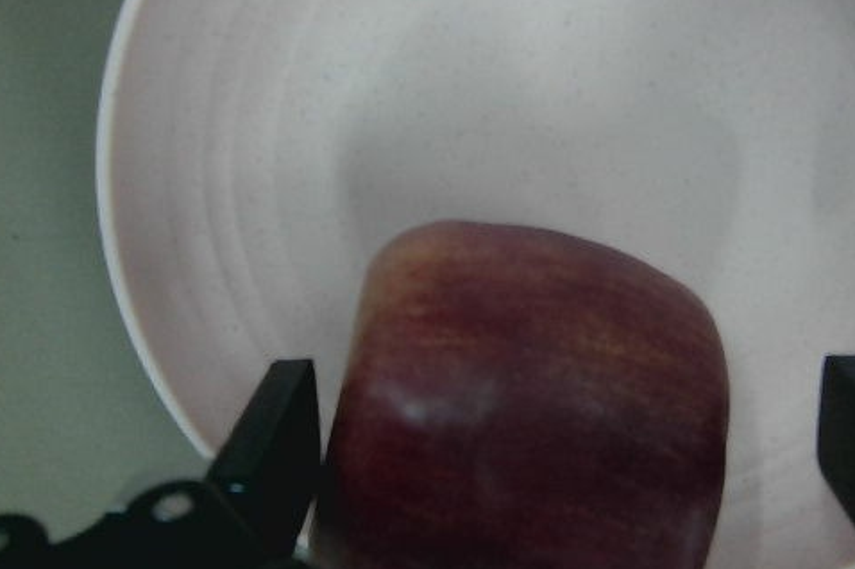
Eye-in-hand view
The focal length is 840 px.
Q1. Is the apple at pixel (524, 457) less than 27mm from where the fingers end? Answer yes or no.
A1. No.

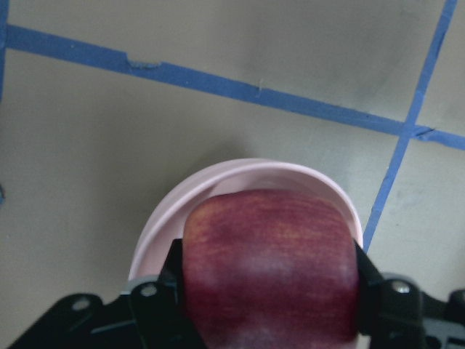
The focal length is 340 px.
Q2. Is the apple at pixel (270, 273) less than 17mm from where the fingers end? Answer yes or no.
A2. No.

